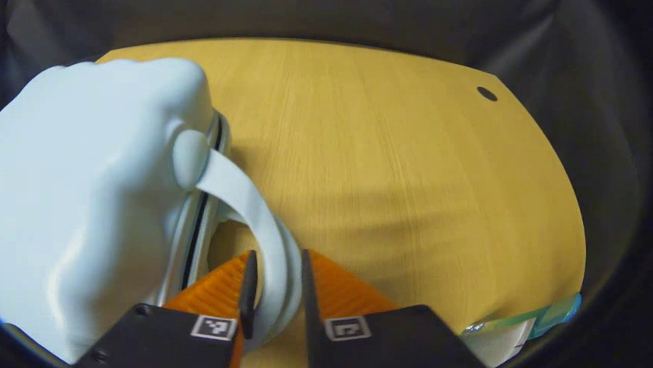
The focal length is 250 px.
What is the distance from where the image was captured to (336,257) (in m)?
0.220

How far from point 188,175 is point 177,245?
1.80 inches

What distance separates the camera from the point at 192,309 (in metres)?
0.076

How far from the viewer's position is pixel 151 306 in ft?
0.205

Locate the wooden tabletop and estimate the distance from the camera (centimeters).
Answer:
[406, 165], 29.3 centimeters

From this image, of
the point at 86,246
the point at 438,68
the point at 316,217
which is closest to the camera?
the point at 86,246

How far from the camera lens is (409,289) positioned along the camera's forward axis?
211 millimetres

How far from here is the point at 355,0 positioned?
0.368m

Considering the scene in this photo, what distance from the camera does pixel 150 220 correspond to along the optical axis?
0.098 meters

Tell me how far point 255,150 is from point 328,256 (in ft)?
0.522

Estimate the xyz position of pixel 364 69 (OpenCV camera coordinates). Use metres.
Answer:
(0.082, -0.241, 0.413)

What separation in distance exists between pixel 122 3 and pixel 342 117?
1.971 ft

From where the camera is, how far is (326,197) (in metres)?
0.254

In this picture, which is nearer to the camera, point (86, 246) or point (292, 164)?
point (86, 246)

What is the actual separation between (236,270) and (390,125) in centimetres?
29.5

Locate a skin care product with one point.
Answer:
(527,325)

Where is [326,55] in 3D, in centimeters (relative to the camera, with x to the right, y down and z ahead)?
(0.9, -29.1, 42.8)

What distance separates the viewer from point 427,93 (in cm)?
39.6

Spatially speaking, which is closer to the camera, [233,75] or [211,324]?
[211,324]

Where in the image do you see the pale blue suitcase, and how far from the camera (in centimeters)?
(78, 203), 6.5 centimeters
